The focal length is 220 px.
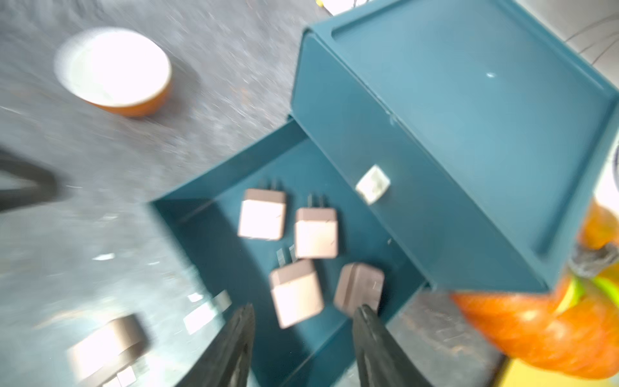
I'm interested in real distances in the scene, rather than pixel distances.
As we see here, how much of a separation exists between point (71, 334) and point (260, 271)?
0.22 meters

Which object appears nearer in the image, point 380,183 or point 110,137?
point 380,183

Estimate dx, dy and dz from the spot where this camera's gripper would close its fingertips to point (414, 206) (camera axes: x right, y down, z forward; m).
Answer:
(0.072, -0.042, 0.046)

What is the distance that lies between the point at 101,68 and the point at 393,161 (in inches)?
16.02

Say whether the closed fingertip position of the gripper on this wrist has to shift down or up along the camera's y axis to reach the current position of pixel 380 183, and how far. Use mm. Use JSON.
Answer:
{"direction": "up", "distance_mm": 56}

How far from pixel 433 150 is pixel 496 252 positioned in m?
0.06

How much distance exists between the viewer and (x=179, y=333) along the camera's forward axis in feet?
0.82

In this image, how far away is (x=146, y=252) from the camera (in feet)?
0.89

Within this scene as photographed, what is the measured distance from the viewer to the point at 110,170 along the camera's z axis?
29.3cm

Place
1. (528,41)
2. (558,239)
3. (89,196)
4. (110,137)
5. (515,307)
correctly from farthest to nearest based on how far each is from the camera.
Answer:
(110,137) → (89,196) → (515,307) → (528,41) → (558,239)

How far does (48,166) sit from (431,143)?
43.3 cm

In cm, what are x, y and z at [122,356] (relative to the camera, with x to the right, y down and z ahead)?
(-19.0, 16.1, 22.7)

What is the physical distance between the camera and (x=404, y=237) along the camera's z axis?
0.17 meters

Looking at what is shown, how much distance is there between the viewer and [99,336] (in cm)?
23.0

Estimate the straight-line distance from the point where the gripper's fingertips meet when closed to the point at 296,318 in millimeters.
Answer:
109

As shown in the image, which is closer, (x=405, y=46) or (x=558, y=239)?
(x=558, y=239)

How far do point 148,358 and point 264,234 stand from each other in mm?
191

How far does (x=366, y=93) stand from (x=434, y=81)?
0.177 feet

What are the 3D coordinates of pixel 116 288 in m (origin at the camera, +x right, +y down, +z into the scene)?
(-0.219, 0.105, 0.252)

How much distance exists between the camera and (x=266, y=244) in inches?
8.95

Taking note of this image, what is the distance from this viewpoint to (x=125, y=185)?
0.29 metres

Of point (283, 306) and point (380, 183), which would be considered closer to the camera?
point (380, 183)

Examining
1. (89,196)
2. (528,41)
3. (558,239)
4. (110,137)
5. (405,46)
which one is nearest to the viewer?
(558,239)

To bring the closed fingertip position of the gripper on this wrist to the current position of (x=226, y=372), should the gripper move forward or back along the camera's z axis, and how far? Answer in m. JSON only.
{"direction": "back", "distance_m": 0.032}

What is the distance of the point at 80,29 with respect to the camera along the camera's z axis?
35.7 cm

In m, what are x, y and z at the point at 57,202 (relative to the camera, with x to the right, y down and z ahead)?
(-0.306, 0.012, 0.269)

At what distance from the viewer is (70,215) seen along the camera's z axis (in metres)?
0.27
